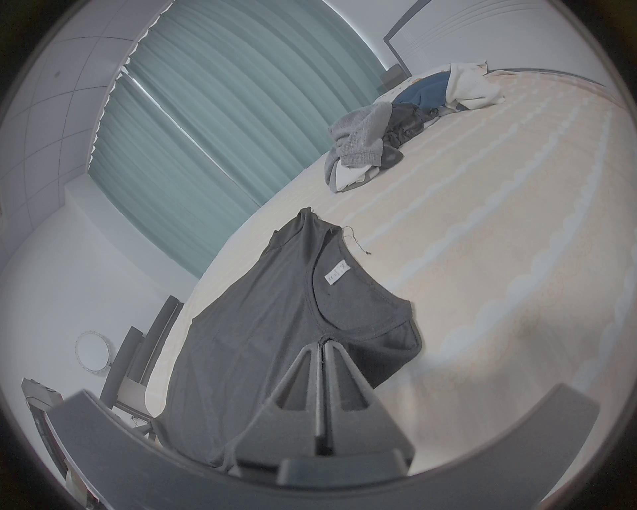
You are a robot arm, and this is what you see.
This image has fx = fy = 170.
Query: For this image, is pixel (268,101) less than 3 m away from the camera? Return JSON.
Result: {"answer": true}
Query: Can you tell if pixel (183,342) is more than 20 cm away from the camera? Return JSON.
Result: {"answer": true}
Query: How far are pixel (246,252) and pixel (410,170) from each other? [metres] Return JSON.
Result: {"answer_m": 0.559}
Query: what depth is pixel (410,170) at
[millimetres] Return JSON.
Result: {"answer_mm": 252}
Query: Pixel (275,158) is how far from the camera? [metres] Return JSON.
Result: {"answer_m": 1.388}
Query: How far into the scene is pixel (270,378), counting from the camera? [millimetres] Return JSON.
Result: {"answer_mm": 162}
